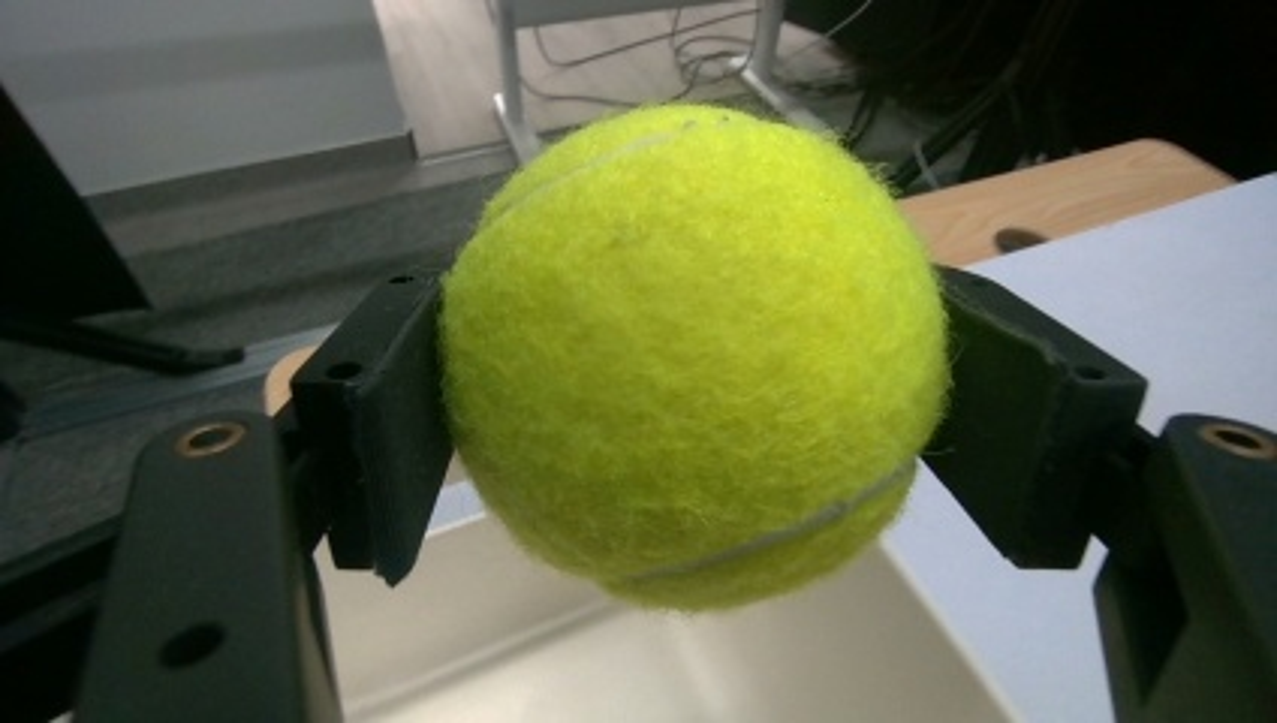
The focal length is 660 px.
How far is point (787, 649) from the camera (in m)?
0.221
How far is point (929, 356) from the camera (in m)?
0.068
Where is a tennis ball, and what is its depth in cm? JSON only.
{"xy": [694, 317], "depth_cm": 5.7}
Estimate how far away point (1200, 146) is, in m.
1.213
